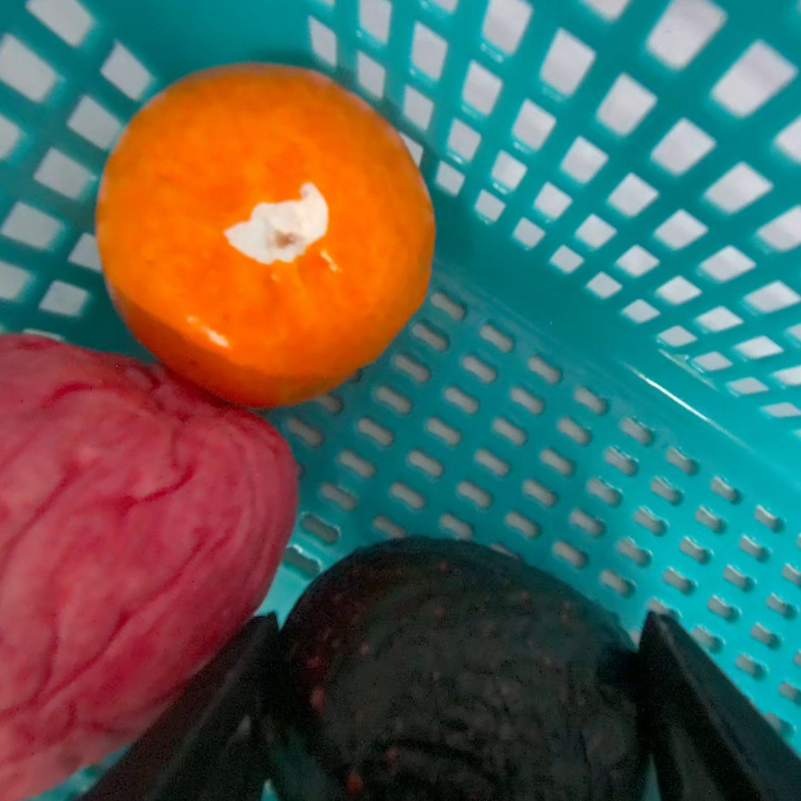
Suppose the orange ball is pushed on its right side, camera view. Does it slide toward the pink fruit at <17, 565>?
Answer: yes
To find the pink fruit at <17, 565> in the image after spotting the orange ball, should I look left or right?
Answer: left
